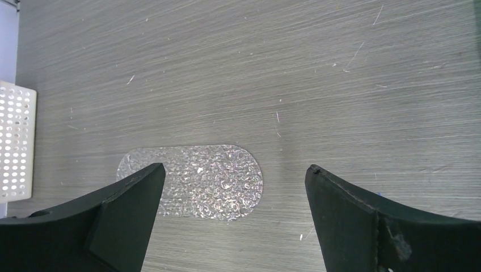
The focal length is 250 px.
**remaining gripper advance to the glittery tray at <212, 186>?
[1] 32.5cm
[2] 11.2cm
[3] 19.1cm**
2

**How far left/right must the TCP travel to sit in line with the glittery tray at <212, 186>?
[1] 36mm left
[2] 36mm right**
1

